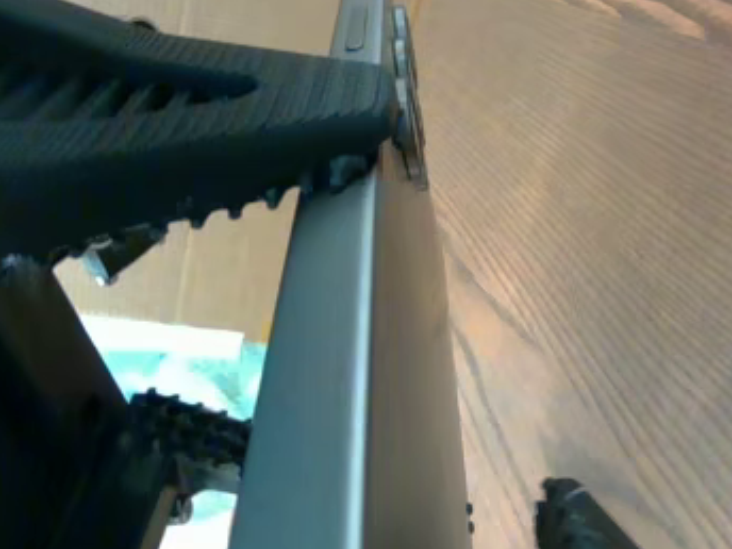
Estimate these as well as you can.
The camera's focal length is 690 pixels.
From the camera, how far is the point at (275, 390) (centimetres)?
6.7cm
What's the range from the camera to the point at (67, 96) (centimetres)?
8.2cm
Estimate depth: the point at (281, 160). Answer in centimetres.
7.1cm
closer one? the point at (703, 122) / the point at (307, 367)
The point at (307, 367)
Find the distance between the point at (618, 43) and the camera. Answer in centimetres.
35.5cm
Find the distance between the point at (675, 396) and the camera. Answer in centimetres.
27.7cm
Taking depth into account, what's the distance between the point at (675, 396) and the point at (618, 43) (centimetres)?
19.0cm
